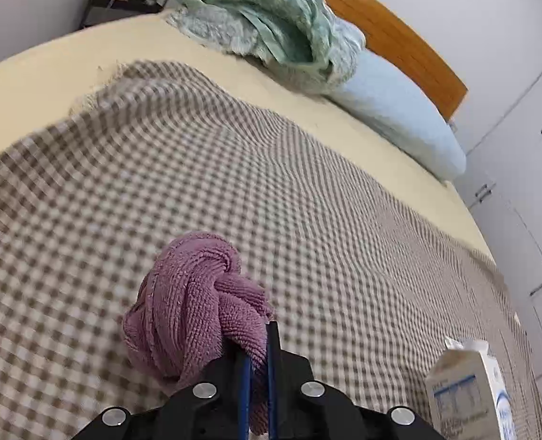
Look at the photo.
**Is the spot at (464, 225) nearer than 20 inches to the camera or not?**
no

**Quick one: depth of the spot at (344, 306)?**
By my estimate, the spot at (344, 306) is 11.1 inches from the camera.

**Distance from camera: which is greater, the spot at (283, 152) or the spot at (75, 196)?**
Of the two, the spot at (283, 152) and the spot at (75, 196), the farther is the spot at (283, 152).

**Need depth of the spot at (283, 411) from the camera.**
The spot at (283, 411) is at a depth of 2.6 inches.

**I need to know which of the spot at (262, 168) and the spot at (365, 119) is farther from the camera.**
For the spot at (262, 168) versus the spot at (365, 119), the deeper object is the spot at (365, 119).

**Estimate how far the spot at (464, 225) lies from the spot at (344, 306) in the physical scene.**
The estimated distance from the spot at (464, 225) to the spot at (344, 306) is 41.0 inches.

